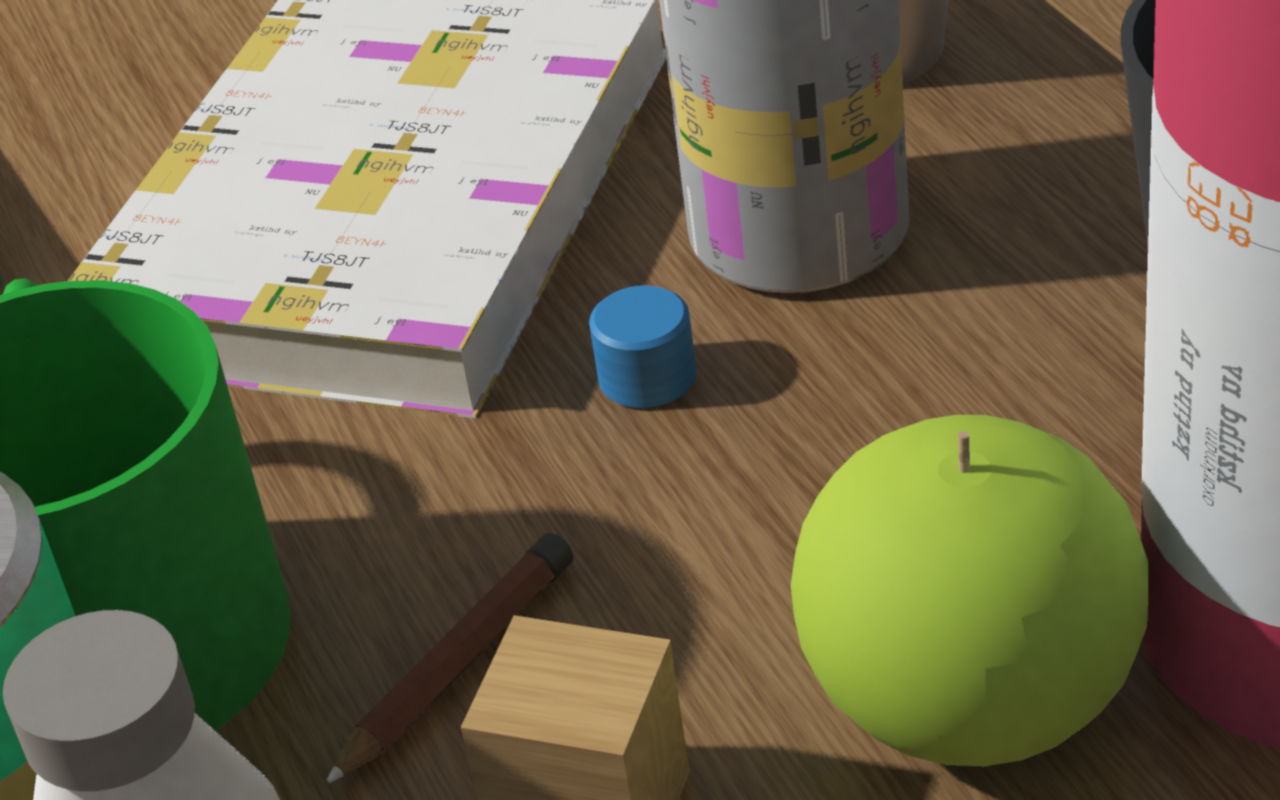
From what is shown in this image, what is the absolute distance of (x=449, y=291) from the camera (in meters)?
0.700

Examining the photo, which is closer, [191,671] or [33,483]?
[191,671]

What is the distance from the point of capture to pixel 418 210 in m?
0.731

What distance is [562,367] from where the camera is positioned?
70.9cm

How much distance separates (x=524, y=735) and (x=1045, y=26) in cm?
37.0

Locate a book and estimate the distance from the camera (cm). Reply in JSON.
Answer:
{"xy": [386, 189], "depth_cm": 74.1}

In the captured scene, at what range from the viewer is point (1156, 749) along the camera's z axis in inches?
22.80

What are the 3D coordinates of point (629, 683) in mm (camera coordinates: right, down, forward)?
(-2, 63, 552)

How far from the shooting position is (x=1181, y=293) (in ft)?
1.695

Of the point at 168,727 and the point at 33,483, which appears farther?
the point at 33,483

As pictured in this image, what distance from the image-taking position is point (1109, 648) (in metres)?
0.544

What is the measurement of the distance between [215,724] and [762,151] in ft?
0.708

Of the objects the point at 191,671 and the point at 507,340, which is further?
the point at 507,340

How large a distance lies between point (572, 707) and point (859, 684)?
0.209ft

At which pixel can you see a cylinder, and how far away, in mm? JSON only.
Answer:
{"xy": [643, 346], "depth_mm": 676}

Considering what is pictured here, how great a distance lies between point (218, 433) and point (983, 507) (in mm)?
181

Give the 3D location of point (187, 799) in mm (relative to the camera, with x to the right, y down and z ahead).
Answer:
(-78, 69, 430)

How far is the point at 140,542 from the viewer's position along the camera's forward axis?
57.2 cm

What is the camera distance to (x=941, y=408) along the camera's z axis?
0.678 metres
